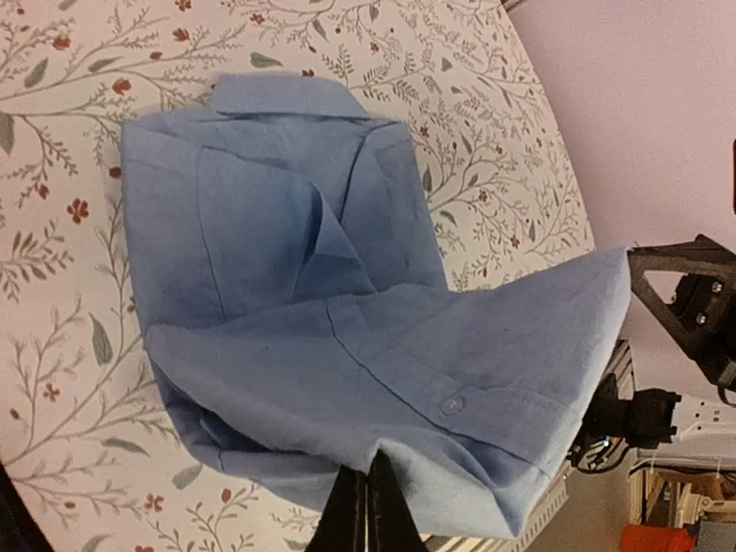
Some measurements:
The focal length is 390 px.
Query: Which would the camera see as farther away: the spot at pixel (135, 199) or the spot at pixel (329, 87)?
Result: The spot at pixel (329, 87).
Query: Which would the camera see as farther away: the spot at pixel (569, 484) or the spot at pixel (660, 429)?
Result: The spot at pixel (569, 484).
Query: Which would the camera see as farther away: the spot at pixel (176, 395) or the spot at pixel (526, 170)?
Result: The spot at pixel (526, 170).
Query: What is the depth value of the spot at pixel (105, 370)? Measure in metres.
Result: About 0.215 meters.
